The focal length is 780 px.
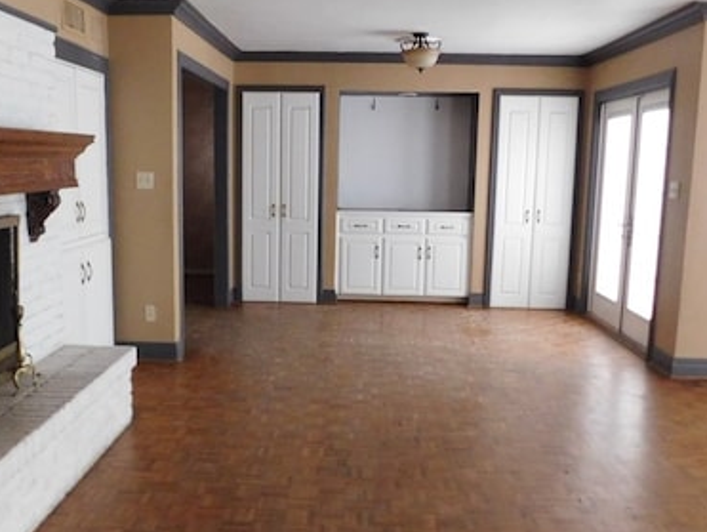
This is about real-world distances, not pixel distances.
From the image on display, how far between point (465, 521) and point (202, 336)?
377 cm

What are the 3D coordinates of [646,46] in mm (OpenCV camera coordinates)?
(2346, -1752, 6439)

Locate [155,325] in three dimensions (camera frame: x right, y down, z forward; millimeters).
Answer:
(-1464, 437, 5690)

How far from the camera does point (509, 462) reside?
12.9 feet

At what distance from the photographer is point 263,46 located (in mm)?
7466

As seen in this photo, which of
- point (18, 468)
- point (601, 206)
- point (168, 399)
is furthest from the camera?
point (601, 206)

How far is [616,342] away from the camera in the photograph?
6.81 m

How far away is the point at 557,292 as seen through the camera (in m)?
8.26

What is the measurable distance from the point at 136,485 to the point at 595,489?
213 cm

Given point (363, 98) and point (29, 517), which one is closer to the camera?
point (29, 517)

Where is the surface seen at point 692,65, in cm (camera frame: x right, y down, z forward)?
(233, -138, 555)

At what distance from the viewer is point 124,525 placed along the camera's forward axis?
3.11 meters

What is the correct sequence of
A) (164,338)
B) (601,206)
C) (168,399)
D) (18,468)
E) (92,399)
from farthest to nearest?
(601,206), (164,338), (168,399), (92,399), (18,468)

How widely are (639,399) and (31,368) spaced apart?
372 centimetres

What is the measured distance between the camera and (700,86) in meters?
5.43

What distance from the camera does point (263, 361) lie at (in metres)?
5.78

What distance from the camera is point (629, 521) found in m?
3.33

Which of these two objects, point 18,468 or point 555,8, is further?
point 555,8

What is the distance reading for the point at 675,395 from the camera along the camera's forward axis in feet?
17.2

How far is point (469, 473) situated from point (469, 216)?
472 centimetres

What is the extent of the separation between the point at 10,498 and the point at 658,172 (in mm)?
5293

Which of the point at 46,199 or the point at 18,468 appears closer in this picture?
the point at 18,468

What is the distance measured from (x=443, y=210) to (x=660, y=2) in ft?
12.4
